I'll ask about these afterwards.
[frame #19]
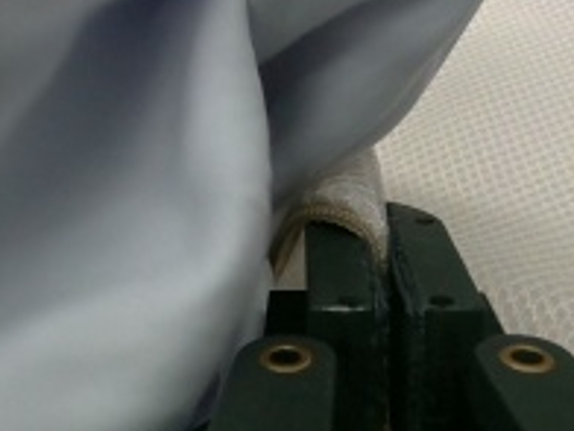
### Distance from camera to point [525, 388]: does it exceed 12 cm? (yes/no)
no

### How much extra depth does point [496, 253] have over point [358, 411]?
10.4 cm

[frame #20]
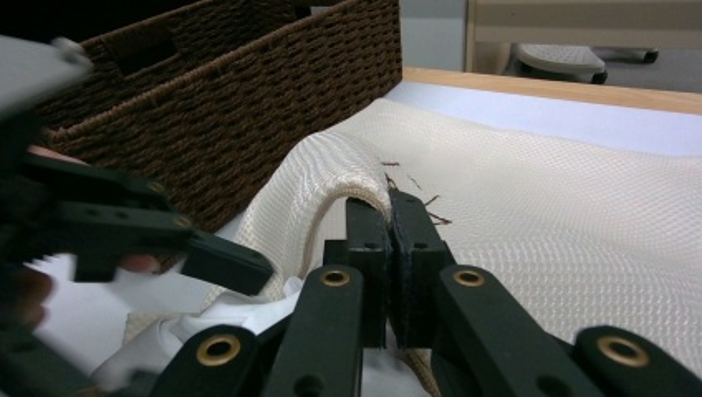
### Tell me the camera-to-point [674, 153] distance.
28.4 cm

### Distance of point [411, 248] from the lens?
7.7 cm

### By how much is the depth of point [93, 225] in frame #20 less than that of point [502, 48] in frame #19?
11.6 cm

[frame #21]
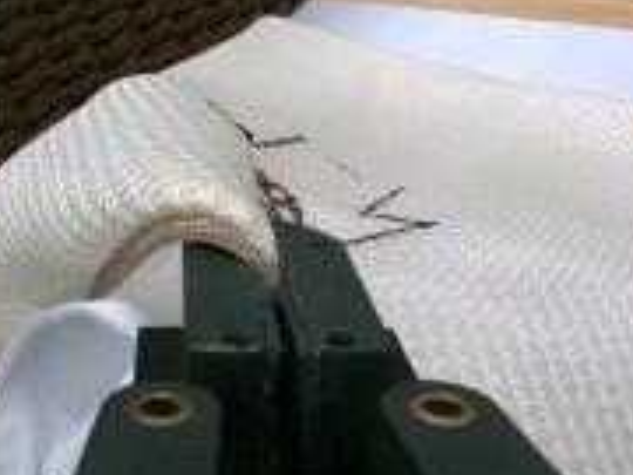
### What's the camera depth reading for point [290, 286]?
9.3 cm

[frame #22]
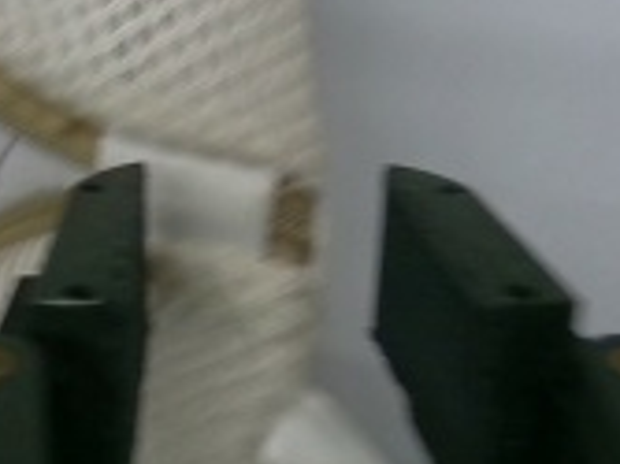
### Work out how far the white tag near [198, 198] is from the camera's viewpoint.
9.7 cm

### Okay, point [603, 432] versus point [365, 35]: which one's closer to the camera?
point [603, 432]

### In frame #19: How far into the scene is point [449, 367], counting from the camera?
7.7 cm

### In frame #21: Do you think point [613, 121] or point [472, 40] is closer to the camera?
point [613, 121]

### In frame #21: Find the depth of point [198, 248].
10.5 cm

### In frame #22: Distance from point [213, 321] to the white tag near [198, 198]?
1.5 cm

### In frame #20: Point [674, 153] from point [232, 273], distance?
34.1 cm

